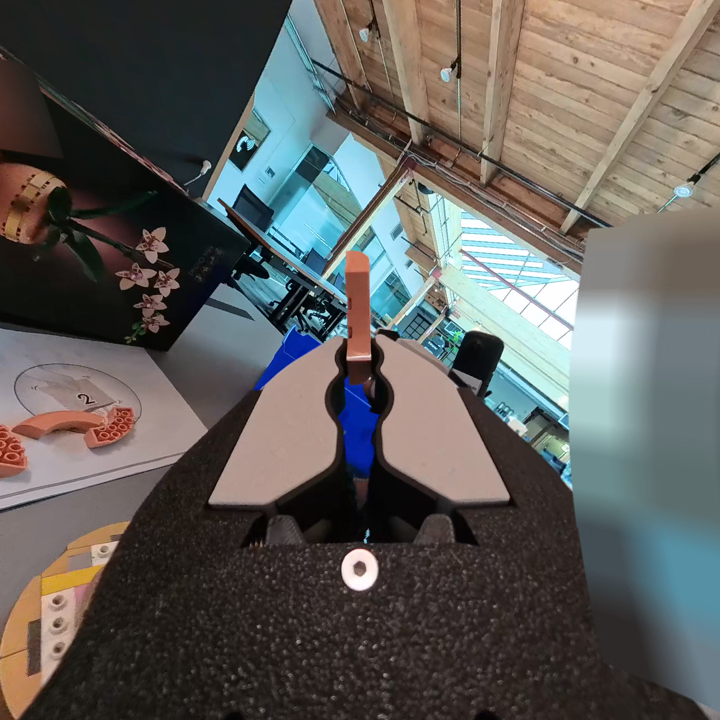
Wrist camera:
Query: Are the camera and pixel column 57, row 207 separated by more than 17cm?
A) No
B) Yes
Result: B
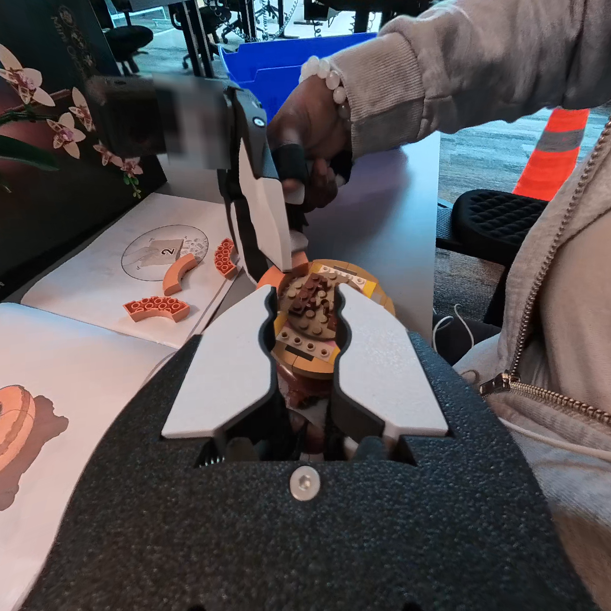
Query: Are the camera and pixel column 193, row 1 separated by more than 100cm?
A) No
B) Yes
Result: B
